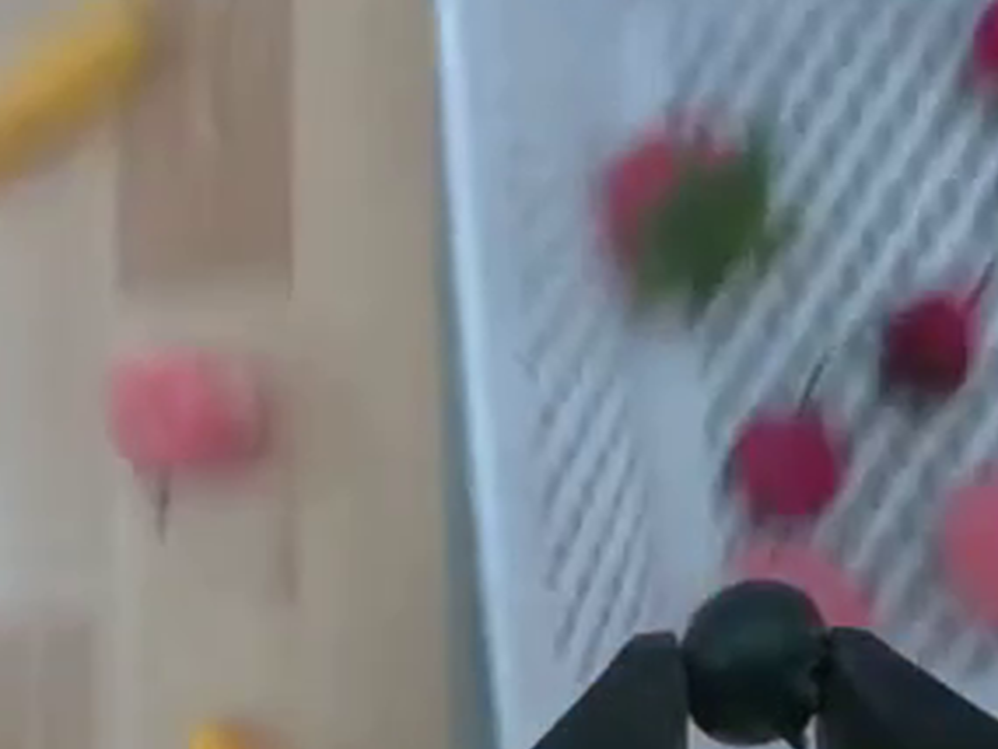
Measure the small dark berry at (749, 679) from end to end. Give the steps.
Real size ≈ 1.4 cm
Endpoints: (741, 742), (764, 582)
Size in the image = √((764 − 741)² + (742 − 582)²) = 162 px
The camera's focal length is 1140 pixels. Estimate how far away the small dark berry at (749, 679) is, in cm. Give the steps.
Distance = focal length × real size ÷ size in the image = 1140 × 1.4 ÷ 162 = 9.9 cm
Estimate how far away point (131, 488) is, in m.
0.266
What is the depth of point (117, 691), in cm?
26.2
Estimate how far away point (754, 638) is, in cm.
9.9
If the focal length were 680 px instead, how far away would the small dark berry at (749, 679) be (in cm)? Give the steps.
Distance = focal length × real size ÷ size in the image = 680 × 1.4 ÷ 162 = 5.9 cm
